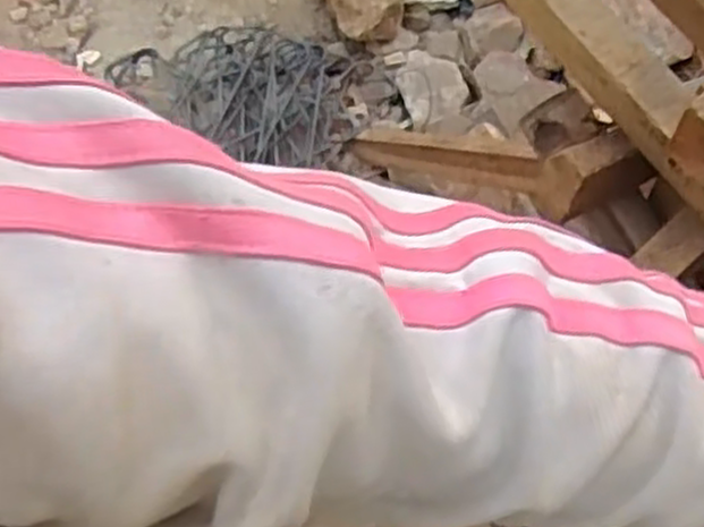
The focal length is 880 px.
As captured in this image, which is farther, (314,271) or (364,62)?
(364,62)

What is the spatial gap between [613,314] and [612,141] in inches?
12.76

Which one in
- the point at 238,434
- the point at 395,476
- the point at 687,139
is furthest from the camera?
the point at 687,139

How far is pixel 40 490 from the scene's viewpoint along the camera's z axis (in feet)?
0.695

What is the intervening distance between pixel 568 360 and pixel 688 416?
1.78 inches

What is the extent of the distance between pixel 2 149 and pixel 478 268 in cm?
13.1

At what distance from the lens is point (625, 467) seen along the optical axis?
27.8cm

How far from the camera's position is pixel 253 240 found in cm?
21.7

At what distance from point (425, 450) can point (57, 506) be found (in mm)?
88

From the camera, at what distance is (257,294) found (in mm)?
221

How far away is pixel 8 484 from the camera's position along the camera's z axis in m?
0.208

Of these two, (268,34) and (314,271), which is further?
(268,34)

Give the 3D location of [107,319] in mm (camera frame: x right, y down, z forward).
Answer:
(-51, 10, 204)

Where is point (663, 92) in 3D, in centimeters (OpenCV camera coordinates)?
(19.5, -10.6, 52.1)

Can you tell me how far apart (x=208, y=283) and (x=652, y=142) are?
0.395 m

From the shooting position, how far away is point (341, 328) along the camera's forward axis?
8.78 inches

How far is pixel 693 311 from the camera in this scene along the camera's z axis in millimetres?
289

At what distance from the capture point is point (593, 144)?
559mm

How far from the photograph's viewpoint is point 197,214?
219 millimetres

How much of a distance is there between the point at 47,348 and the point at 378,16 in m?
1.467

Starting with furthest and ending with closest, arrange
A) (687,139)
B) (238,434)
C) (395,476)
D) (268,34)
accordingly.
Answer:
(268,34) > (687,139) > (395,476) > (238,434)

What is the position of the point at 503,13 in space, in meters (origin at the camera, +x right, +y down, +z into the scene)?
(0.291, -0.483, 1.630)
